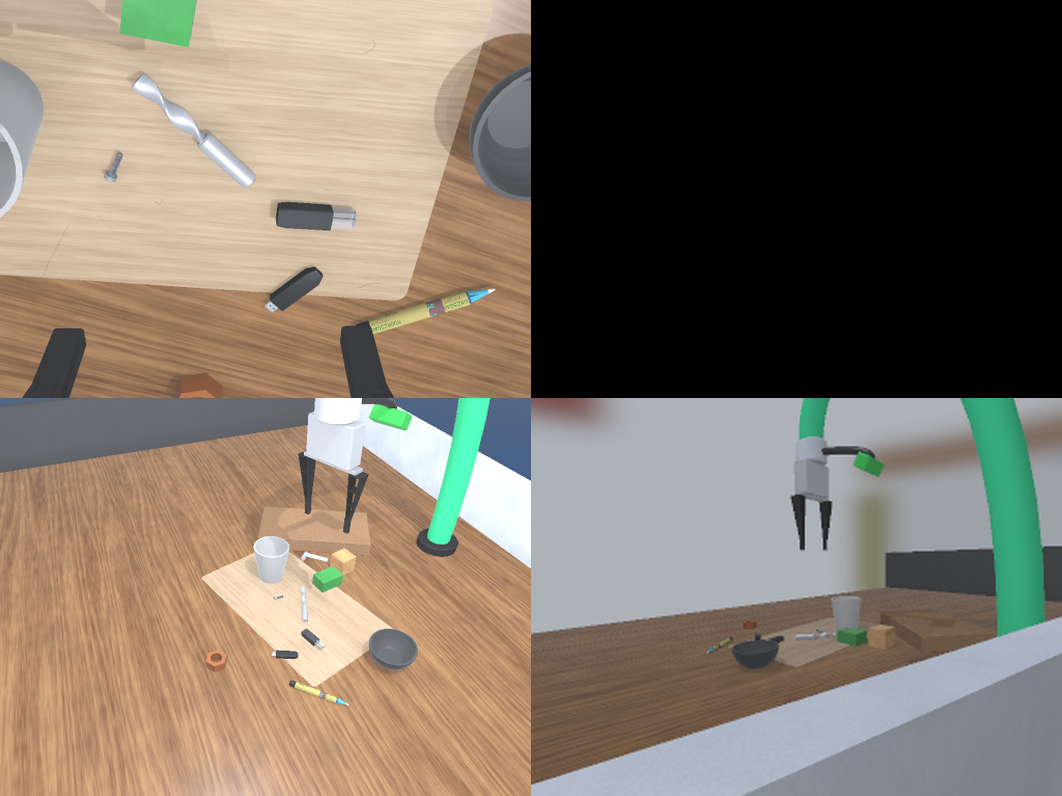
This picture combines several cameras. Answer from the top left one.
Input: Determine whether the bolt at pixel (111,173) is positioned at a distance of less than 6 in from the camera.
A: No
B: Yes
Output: A
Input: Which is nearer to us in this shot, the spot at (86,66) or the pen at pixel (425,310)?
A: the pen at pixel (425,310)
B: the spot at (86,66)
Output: B
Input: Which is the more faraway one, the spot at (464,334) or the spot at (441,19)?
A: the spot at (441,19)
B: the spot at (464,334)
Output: B
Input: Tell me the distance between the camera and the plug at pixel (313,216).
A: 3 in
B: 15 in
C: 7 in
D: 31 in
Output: B
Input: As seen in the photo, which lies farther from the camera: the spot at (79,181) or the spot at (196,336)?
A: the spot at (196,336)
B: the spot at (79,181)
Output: A
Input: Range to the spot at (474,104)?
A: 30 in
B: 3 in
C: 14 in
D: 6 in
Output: C
